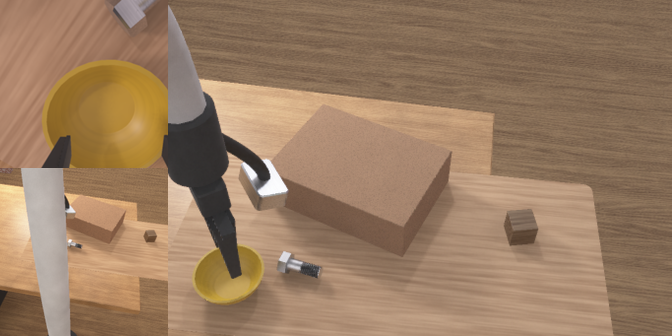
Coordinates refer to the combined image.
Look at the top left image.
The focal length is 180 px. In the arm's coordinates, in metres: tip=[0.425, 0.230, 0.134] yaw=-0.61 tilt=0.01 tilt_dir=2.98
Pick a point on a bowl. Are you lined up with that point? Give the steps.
Bowl: at (109, 117)
Going straight down, the gripper lands at: (110, 104)
Offset right in the image ≈ -0.001 m
Offset up in the image ≈ -0.011 m
Image right, in the arm's axes = (cos(yaw), sin(yaw)) = (cos(-0.61), sin(-0.61)) = (0.820, -0.573)
Image up, in the arm's axes = (-sin(yaw), cos(yaw)) = (0.573, 0.820)
Move = offset right × image right + offset up × image up = -0.001 × (0.820, -0.573) + (-0.011) × (0.573, 0.820) = (-0.007, -0.008) m
Goal = tip + move = (0.425, 0.230) + (-0.007, -0.008) = (0.418, 0.222) m
Length of the move = √((-0.007)² + (-0.008)²) = 0.011 m
Lined up (within 0.02 m)? 0.011 < 0.02, so yes
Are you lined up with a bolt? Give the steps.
Bolt: at (142, 0)
Going straight down, the gripper lands at: (110, 104)
Offset right in the image ≈ 0.015 m
Offset up in the image ≈ 0.070 m
Image right, in the arm's axes = (cos(yaw), sin(yaw)) = (cos(-0.61), sin(-0.61)) = (0.820, -0.573)
Image up, in the arm's axes = (-sin(yaw), cos(yaw)) = (0.573, 0.820)
Move = offset right × image right + offset up × image up = 0.015 × (0.820, -0.573) + 0.070 × (0.573, 0.820) = (0.052, 0.049) m
Goal = tip + move = (0.425, 0.230) + (0.052, 0.049) = (0.477, 0.279) m
Length of the move = √(0.052² + 0.049²) = 0.071 m
Lined up (within 0.02 m)? 0.071 ≥ 0.02, so no
